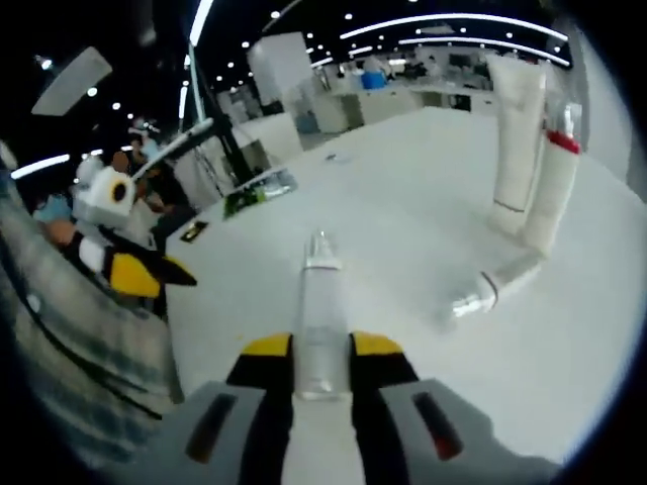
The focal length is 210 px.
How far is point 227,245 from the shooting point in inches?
11.66

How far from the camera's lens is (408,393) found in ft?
0.164

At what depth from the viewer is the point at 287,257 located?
0.241 meters

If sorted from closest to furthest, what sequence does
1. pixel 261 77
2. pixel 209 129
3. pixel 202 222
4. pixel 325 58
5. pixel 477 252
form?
pixel 477 252 → pixel 202 222 → pixel 209 129 → pixel 261 77 → pixel 325 58

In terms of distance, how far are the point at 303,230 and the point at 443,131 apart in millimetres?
488

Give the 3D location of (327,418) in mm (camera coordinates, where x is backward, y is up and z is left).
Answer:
(-107, -123, -3)

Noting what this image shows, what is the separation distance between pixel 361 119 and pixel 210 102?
3481mm

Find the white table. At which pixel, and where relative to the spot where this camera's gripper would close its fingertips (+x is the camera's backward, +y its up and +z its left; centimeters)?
(405,222), offset (-10.4, 7.5, -8.5)

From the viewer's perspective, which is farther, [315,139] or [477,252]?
[315,139]

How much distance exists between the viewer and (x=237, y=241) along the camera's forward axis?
294 mm

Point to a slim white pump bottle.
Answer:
[319,298]

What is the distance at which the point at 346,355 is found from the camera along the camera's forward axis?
0.312ft

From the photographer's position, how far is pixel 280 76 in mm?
3213

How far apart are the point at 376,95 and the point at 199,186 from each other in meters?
2.293

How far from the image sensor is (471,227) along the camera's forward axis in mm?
196

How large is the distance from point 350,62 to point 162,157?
566.6cm

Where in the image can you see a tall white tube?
(521, 136)

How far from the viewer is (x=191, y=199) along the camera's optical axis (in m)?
1.600

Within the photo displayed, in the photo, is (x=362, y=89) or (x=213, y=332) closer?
(x=213, y=332)

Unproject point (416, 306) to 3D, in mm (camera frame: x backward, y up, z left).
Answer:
(-155, -54, -76)

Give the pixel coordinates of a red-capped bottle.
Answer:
[557,191]
